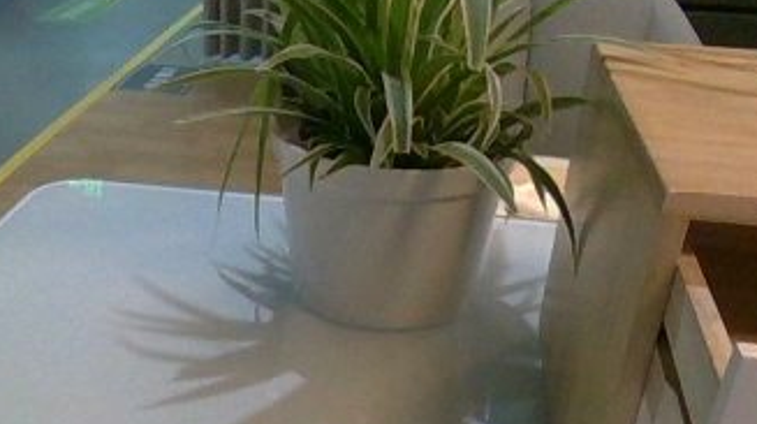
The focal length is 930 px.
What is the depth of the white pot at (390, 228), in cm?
67.3
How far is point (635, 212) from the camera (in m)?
0.407
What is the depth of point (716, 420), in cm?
29.5
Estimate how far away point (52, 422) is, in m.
0.585
